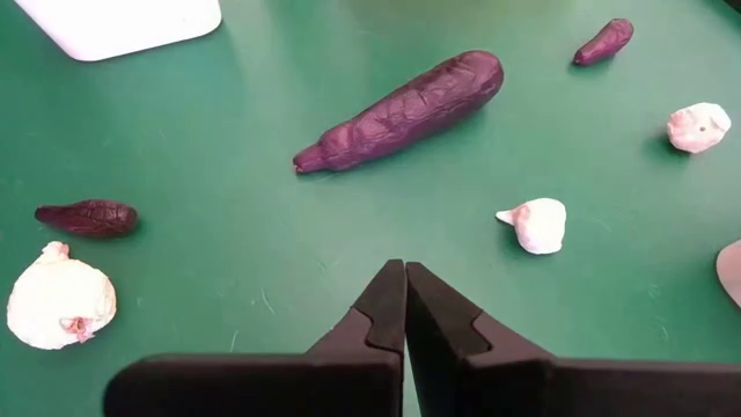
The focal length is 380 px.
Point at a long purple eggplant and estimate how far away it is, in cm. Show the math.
Position in the image: (404, 110)
Opposite edges: (305, 173), (501, 63)
Size in the image = sqrt((501 - 305)^2 + (173 - 63)^2) = 225 px
Physical size ≈ 15.7 cm
Depth = focal length * physical size / size in the image = 380 * 15.7 / 225 = 26.5 cm
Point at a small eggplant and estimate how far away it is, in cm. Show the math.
Position in the image: (86, 217)
Opposite edges: (36, 218), (138, 218)
Size in the image = 138 - 36 = 102 px
Physical size ≈ 5.8 cm
Depth = focal length * physical size / size in the image = 380 * 5.8 / 102 = 21.6 cm
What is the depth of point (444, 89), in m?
0.25
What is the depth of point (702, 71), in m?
0.32
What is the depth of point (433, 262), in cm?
23.1
